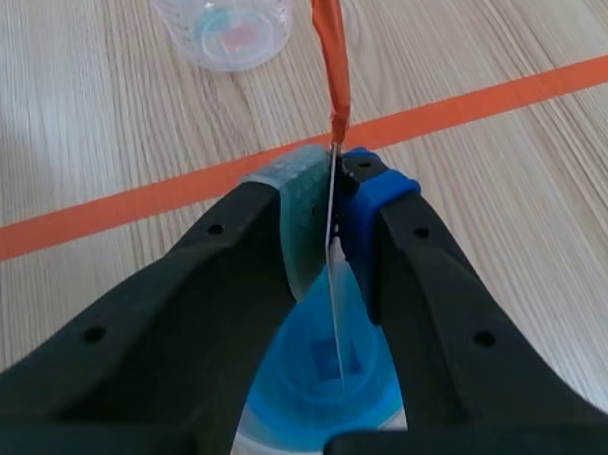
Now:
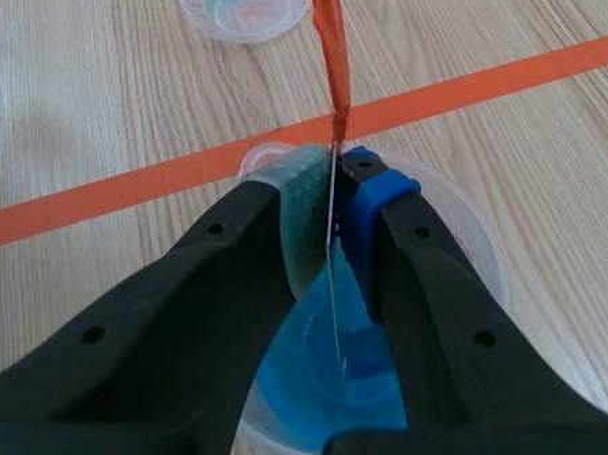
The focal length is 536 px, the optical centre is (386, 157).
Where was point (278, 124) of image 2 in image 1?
[260, 148]
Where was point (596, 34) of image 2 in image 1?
[552, 65]
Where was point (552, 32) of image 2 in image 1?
[512, 62]
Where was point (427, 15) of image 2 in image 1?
[398, 45]
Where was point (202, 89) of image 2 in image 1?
[190, 113]
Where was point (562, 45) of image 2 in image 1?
[520, 75]
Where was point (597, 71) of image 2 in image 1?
[551, 100]
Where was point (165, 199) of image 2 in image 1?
[157, 217]
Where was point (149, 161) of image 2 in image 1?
[141, 182]
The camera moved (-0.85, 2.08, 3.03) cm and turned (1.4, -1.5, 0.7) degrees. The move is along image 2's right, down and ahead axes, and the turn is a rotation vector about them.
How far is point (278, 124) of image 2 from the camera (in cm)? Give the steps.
Same point in image 1: (260, 148)
Lens distortion: small
Corrected for the turn = (260, 148) rotated by (-1.4, 1.5, -0.7) degrees = (275, 163)
Parallax in y = 163 - 124 = 39 px
Pixels from centre = 163 - 157 = 6 px
Depth = (focal length * move down - pixels from centre * move ahead) / parallax = (536 * 2.08 - 6 * 3.03) / 39 = (1114.88 - 18.18) / 39 = 1096.7 / 39 = 28.1 cm
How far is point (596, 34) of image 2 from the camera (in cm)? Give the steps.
Same point in image 1: (552, 65)
Lens distortion: small
Corrected for the turn = (552, 65) rotated by (-1.4, 1.5, -0.7) degrees = (566, 76)
Parallax in y = 76 - 34 = 42 px
Pixels from centre = 76 - 157 = -81 px
Depth = (focal length * move down - pixels from centre * move ahead) / parallax = (536 * 2.08 - (-81) * 3.03) / 42 = (1114.88 - (-245.43)) / 42 = 1360.31 / 42 = 32.4 cm
